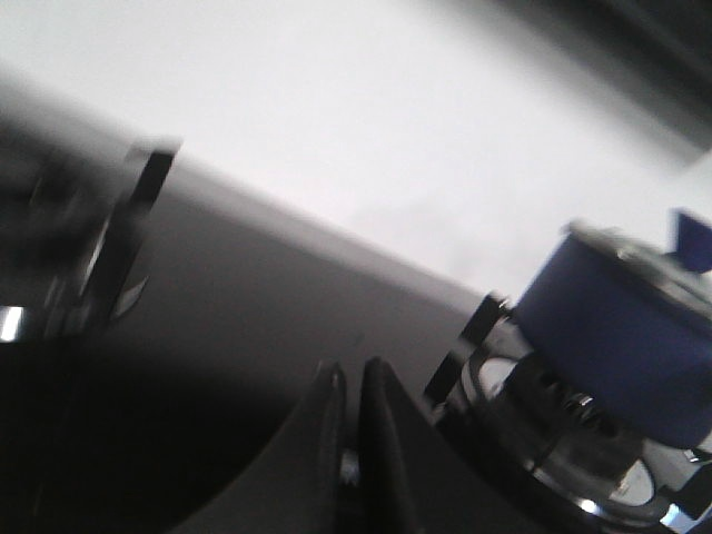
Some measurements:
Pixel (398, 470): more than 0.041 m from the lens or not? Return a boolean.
true
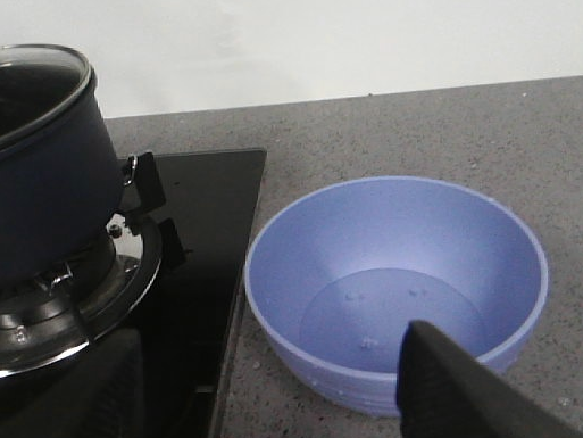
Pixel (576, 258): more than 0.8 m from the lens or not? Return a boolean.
false
